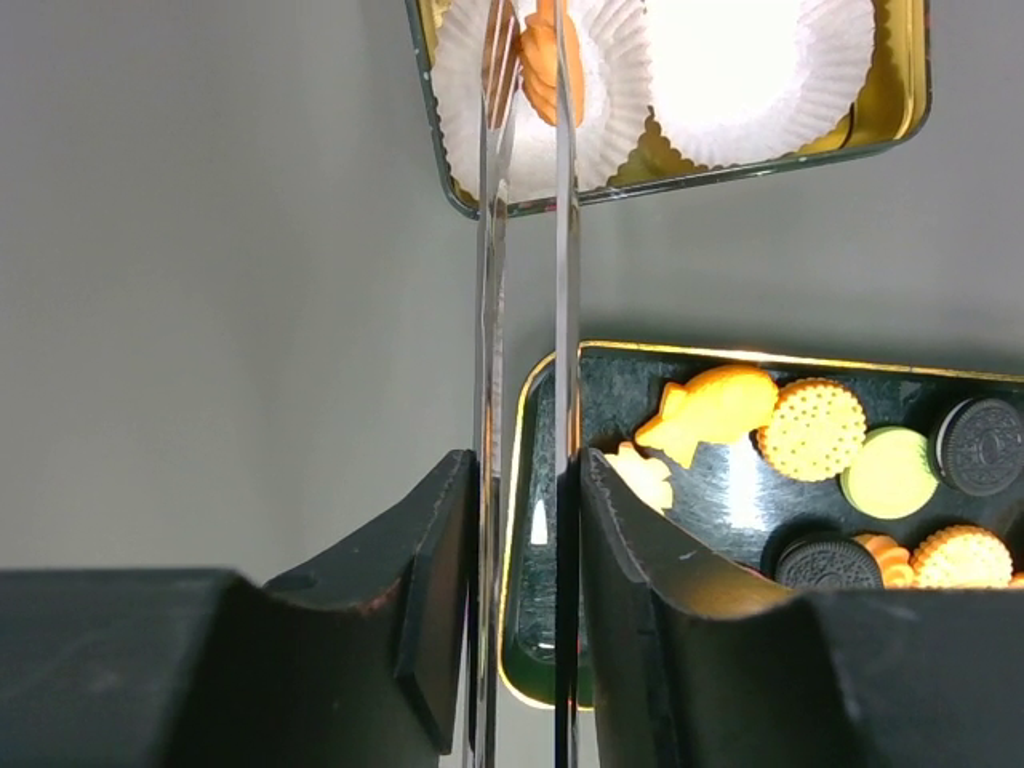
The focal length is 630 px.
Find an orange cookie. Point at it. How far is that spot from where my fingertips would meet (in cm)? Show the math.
Where the fingertips would meet: at (524, 465), depth ≈ 14.9 cm
Orange cookie: at (812, 439), depth ≈ 28.1 cm
Ahead = object depth − fingertip depth = 28.1 − 14.9 = 13.2 cm
Right of the fingertips ≈ 13.1 cm
Down from the fingertips ≈ 0.5 cm
Total distance = √(ahead² + right² + down²) = √(13.2² + 13.1² + 0.5²) = 18.6 cm
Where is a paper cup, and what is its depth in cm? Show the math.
Location: (756, 79)
Opposite edges: (653, 84), (863, 84)
Size in the image = 863 − 653 = 210 px
Real size ≈ 7.8 cm
Distance = focal length × real size / size in the image = 630 × 7.8 / 210 = 23.4 cm
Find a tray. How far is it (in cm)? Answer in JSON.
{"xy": [738, 504], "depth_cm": 30.0}
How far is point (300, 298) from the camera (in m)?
0.27
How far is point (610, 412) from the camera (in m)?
0.29
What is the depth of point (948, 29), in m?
0.26
